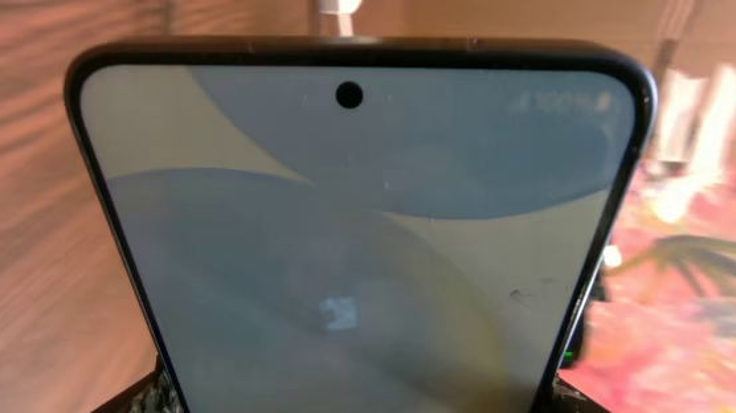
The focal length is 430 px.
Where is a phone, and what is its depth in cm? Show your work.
Position in the image: (359, 189)
Edges: (123, 257), (598, 257)
Apparent size = 598 − 123 = 475 px
Actual size ≈ 7.6 cm
Depth = focal length × actual size ÷ apparent size = 430 × 7.6 ÷ 475 = 6.9 cm
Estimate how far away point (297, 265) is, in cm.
7.0
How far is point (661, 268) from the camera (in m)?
1.04
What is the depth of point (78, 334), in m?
0.21
